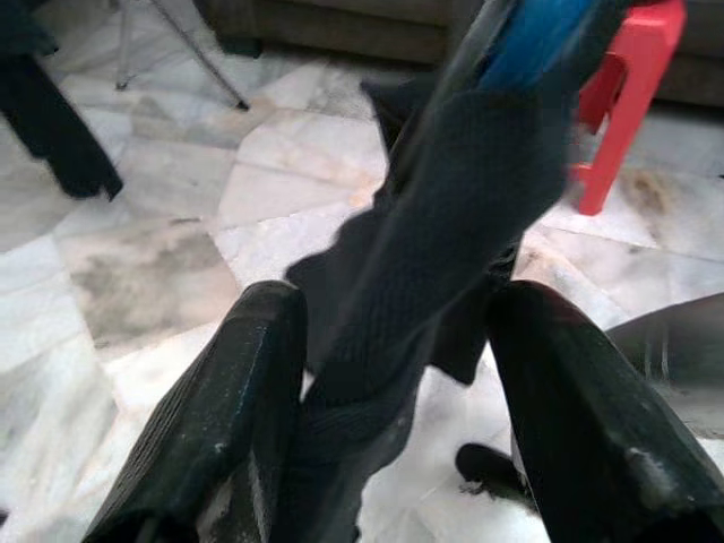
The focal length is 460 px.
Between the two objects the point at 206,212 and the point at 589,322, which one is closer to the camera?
the point at 589,322

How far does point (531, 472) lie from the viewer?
7.9 centimetres

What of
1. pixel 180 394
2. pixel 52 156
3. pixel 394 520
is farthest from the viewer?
pixel 52 156

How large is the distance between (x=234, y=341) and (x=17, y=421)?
1054 mm

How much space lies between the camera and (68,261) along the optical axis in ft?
3.402

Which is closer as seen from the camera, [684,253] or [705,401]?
[705,401]

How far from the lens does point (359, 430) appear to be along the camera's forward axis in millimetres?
86

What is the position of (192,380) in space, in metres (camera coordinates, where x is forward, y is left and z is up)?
(0.063, 0.024, -0.016)

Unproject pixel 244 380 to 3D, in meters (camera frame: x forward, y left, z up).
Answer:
(0.062, 0.017, -0.015)

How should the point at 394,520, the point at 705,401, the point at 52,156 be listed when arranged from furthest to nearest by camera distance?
1. the point at 52,156
2. the point at 394,520
3. the point at 705,401

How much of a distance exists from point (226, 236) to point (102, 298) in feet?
0.978

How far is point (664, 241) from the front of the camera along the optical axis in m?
1.057

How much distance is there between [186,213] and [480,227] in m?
1.150

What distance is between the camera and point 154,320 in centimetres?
95.7

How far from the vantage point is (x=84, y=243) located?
1.063m

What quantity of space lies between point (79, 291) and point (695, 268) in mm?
1374

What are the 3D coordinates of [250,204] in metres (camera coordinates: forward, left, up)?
(1.134, 0.292, 0.163)

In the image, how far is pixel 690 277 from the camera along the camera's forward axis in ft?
3.278

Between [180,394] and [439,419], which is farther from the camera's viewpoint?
[439,419]

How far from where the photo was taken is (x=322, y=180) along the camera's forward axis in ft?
3.887

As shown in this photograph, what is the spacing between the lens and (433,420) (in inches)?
33.04

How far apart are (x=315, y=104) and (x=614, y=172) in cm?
83.6
